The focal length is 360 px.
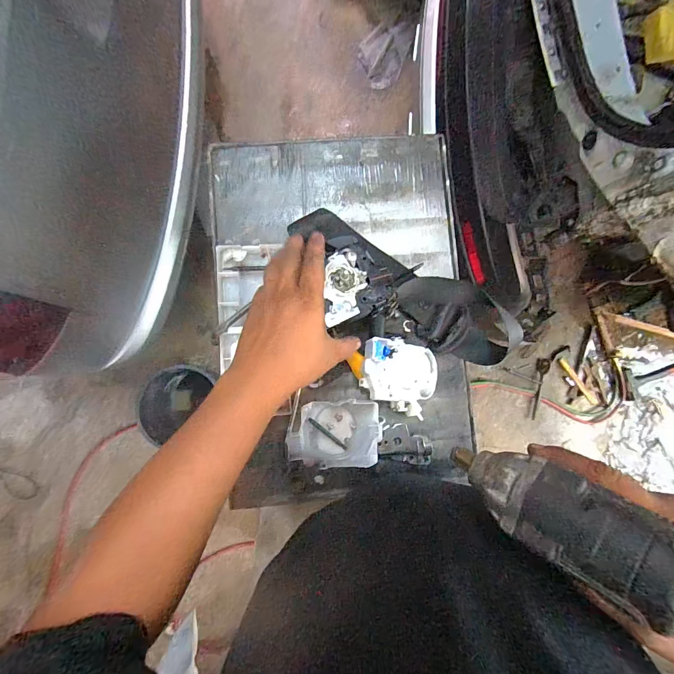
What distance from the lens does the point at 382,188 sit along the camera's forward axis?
0.504 metres

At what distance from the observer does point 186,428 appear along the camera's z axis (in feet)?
1.031

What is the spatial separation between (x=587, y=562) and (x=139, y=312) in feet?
3.255

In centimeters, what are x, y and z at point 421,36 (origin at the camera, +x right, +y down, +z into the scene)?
(24.7, -87.7, 104.9)

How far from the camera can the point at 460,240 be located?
1008 millimetres

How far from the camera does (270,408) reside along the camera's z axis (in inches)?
12.74

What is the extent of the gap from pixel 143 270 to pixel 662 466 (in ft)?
6.620

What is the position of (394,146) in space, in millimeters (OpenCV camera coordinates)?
(81, -269, 508)

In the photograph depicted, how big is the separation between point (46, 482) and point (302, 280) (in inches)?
56.08

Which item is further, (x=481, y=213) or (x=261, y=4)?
(x=261, y=4)

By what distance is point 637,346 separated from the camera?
55.95 inches

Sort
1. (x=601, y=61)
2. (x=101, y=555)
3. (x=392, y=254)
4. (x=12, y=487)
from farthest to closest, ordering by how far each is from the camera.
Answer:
(x=12, y=487)
(x=601, y=61)
(x=392, y=254)
(x=101, y=555)

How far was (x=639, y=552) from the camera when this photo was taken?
0.196 meters

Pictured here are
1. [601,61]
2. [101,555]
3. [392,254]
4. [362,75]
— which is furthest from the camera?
[362,75]

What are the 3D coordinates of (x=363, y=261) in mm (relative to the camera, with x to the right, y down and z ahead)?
(31, -89, 422)

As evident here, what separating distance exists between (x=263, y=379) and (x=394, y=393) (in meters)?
0.183

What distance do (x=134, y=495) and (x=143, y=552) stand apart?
43 mm

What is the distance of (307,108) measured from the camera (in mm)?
1519

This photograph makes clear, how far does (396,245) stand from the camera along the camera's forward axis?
1.643 ft

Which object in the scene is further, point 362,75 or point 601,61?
point 362,75

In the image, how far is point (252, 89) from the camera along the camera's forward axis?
1543mm

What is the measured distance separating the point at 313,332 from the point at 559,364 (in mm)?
1376

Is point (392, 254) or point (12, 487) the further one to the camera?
point (12, 487)
